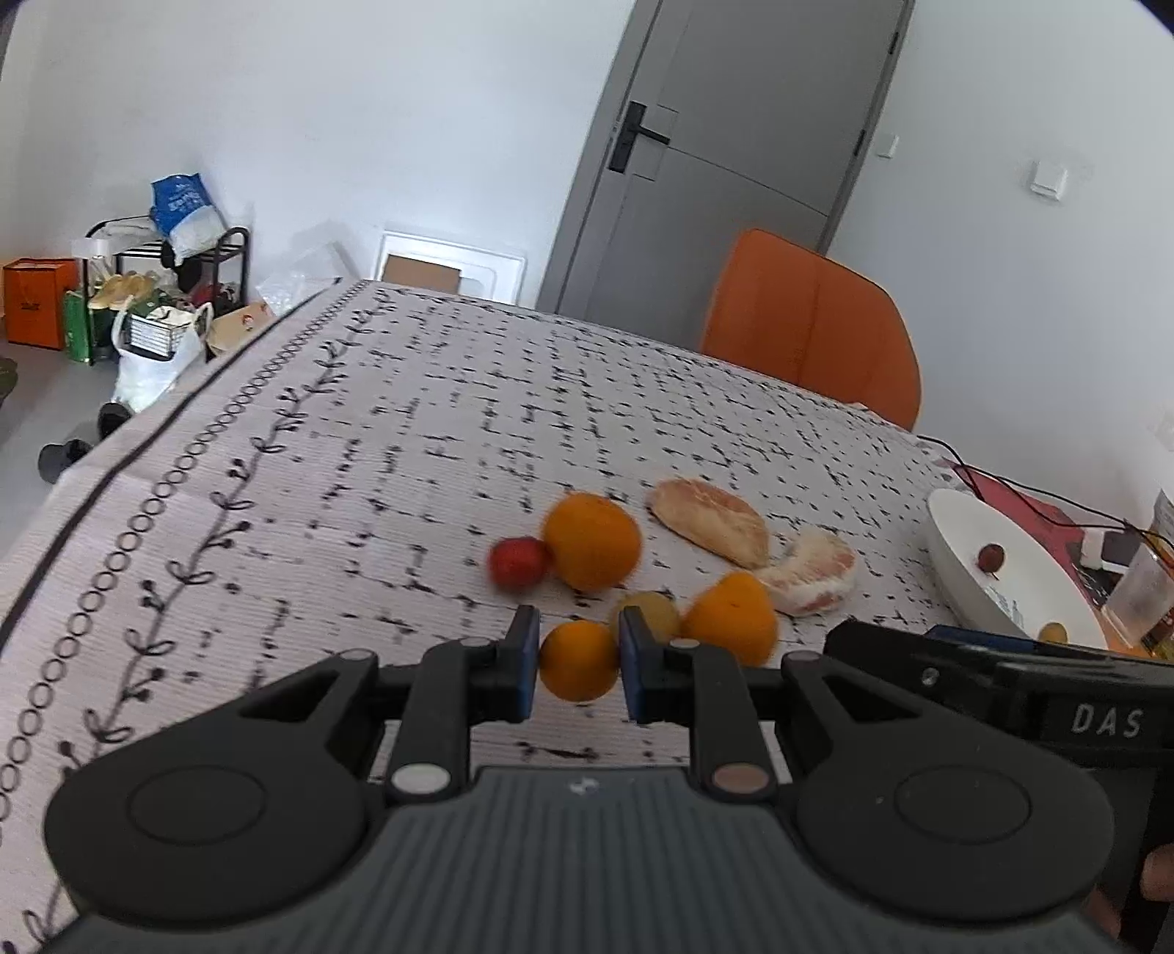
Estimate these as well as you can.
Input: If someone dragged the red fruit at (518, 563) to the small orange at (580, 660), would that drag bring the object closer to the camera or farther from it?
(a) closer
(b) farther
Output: (a)
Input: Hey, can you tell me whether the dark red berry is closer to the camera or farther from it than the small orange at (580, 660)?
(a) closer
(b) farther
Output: (b)
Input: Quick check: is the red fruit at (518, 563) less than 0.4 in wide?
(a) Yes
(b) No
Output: (b)
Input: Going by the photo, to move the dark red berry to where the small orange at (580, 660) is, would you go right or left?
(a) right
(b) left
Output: (b)
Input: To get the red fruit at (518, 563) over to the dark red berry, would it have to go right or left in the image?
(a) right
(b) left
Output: (a)
